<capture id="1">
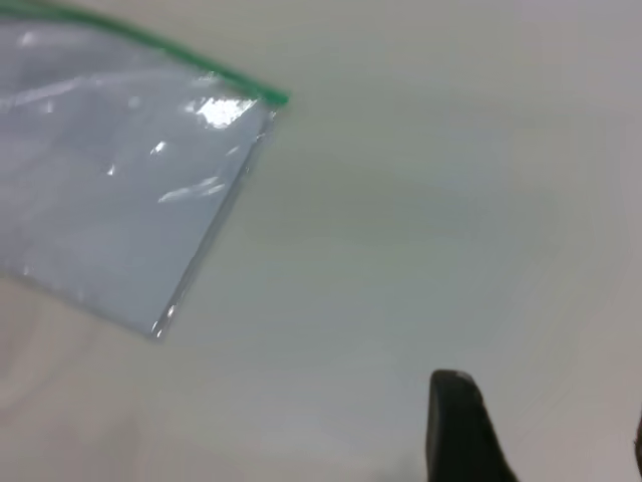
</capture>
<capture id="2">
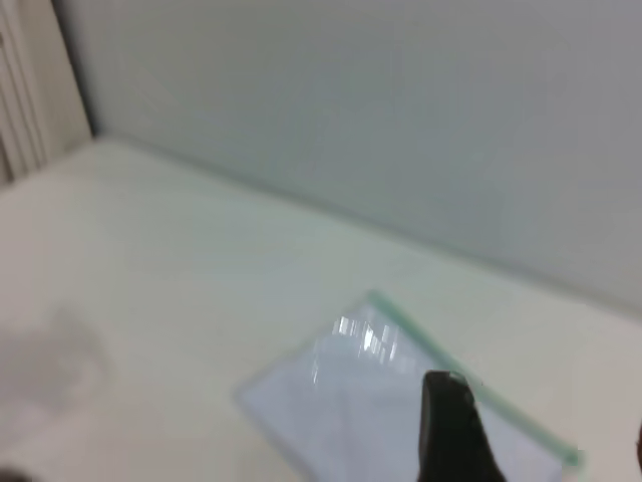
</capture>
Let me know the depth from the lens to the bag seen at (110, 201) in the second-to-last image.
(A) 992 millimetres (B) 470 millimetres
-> B
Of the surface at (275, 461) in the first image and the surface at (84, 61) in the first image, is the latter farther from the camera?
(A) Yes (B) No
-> A
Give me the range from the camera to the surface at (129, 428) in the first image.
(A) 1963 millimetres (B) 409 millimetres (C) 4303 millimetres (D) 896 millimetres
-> B
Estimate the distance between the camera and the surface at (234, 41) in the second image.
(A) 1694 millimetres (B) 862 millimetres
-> B
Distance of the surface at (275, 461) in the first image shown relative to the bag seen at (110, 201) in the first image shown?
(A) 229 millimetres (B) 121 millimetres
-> A
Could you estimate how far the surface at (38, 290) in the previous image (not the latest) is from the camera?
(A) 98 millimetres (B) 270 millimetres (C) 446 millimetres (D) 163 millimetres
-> C
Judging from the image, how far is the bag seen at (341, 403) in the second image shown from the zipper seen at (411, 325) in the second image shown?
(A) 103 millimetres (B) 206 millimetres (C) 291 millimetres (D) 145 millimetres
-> D
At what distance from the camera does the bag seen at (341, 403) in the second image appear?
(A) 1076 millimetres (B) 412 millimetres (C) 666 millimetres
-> C
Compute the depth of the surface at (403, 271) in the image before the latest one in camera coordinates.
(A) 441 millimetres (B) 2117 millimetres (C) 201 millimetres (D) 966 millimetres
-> A
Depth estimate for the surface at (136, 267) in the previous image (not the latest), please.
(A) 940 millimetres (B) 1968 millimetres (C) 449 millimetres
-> C
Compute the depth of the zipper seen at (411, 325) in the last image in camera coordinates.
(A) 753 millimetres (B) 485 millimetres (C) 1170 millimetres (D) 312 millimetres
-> A
